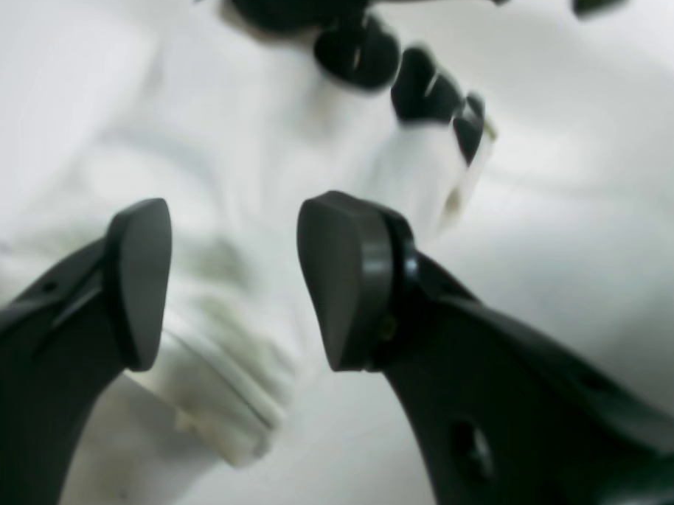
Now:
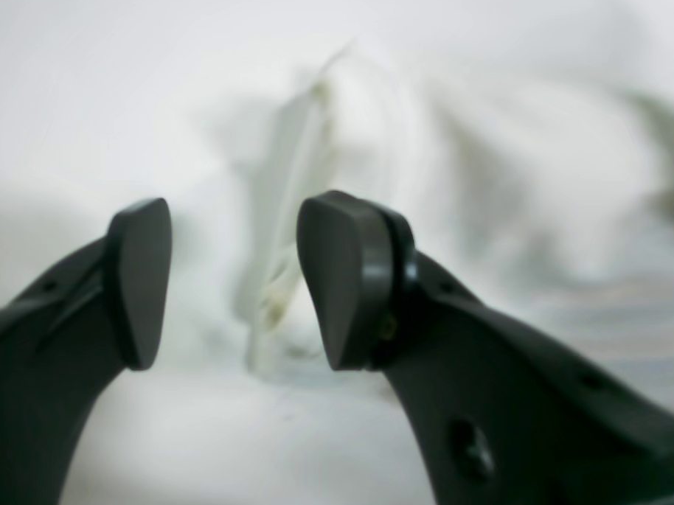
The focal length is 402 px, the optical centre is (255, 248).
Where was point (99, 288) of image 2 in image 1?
on the gripper
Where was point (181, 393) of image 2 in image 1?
hidden
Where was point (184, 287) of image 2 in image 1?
[24, 239]
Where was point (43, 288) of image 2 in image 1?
on the gripper
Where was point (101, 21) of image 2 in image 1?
out of view
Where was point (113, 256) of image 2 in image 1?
on the gripper
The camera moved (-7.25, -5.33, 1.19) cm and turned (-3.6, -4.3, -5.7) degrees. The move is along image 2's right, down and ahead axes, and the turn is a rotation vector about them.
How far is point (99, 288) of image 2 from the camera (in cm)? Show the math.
Match in image 1: it moves with the camera, so can't triangulate
Depth by eye ~ 8.3 cm
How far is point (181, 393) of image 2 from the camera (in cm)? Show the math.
Match in image 1: hidden, so can't triangulate
Depth by eye ~ 21.4 cm
